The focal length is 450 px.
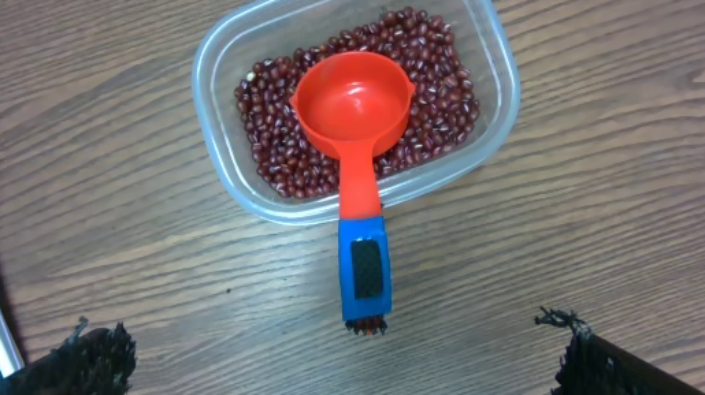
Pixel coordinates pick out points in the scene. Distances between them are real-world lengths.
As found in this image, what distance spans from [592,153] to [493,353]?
0.15 meters

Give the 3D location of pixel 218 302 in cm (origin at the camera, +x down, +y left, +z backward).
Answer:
(6.9, 8.8, -29.3)

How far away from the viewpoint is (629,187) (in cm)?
29.1

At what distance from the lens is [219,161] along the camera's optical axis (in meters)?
0.22

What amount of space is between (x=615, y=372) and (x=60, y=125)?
0.34m

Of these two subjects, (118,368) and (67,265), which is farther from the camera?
(67,265)

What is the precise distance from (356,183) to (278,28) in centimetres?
9.8

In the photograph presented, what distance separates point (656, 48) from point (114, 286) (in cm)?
39.6

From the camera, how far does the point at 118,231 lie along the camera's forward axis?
0.971 ft

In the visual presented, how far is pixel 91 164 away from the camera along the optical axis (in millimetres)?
297

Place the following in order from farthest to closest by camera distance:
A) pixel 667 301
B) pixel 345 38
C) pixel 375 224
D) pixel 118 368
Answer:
1. pixel 667 301
2. pixel 345 38
3. pixel 375 224
4. pixel 118 368

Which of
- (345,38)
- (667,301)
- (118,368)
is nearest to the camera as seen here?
(118,368)

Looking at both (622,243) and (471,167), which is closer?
(471,167)

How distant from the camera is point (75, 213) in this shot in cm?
29.7

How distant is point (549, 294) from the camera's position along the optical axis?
0.952 ft

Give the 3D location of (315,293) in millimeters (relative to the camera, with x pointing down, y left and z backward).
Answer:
(63, 24, -293)

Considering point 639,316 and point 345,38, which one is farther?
point 639,316

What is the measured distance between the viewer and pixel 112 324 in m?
0.29

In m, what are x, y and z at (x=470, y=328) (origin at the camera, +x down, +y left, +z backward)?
(0.085, -0.077, -0.290)

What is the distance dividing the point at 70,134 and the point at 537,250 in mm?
322

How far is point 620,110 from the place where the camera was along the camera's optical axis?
0.960 ft

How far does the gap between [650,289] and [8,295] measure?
426 millimetres

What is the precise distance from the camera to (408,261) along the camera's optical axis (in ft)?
0.96
